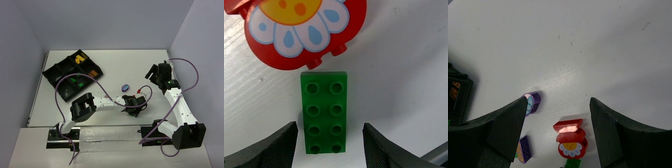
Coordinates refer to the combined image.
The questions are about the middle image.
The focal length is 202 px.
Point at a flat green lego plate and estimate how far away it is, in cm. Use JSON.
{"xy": [325, 112], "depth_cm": 14.2}
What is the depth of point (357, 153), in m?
0.172
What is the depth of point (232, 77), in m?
0.139
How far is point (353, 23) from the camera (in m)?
0.102
